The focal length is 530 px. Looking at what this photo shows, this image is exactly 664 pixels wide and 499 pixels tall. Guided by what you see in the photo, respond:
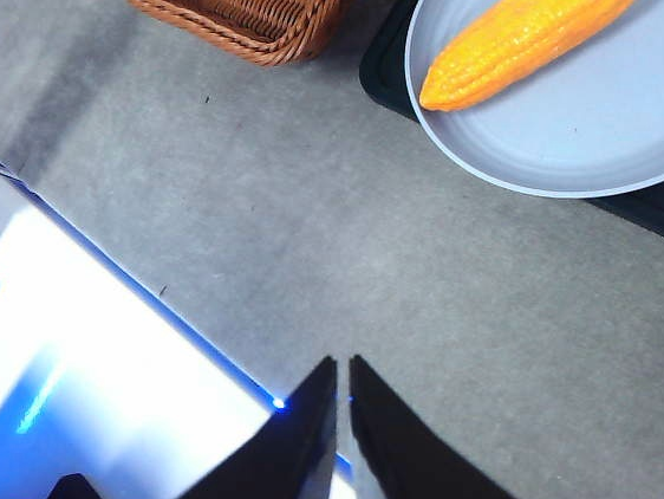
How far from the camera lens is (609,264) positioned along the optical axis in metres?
0.291

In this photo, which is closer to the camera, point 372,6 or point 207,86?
point 372,6

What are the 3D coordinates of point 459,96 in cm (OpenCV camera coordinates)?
(7.4, -9.0, 31.0)

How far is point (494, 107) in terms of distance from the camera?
331mm

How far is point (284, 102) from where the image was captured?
0.408m

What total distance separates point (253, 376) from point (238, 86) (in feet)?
0.750

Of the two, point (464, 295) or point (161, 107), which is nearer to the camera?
point (464, 295)

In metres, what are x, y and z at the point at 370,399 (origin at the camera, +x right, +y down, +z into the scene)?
(0.007, 0.027, 0.096)

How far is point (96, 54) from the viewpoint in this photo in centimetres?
51.2

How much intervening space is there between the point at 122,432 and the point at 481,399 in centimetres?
26.4

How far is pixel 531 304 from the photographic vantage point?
0.994 ft

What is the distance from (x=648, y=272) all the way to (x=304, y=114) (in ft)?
0.817

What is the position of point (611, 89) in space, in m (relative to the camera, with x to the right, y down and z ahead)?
(0.161, -0.092, 0.304)

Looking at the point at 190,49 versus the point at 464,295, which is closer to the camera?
the point at 464,295

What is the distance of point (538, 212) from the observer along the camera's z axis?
0.313m

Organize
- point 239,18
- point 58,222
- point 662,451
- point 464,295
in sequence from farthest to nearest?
point 58,222
point 239,18
point 464,295
point 662,451

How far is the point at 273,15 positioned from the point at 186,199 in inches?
6.30

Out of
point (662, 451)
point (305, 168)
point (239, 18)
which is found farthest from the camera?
point (239, 18)

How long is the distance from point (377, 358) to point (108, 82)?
1.193 ft

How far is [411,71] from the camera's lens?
0.336 meters

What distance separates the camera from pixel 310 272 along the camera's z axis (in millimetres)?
367

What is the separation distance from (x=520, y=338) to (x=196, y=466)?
0.231 m

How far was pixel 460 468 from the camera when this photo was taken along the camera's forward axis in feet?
0.245
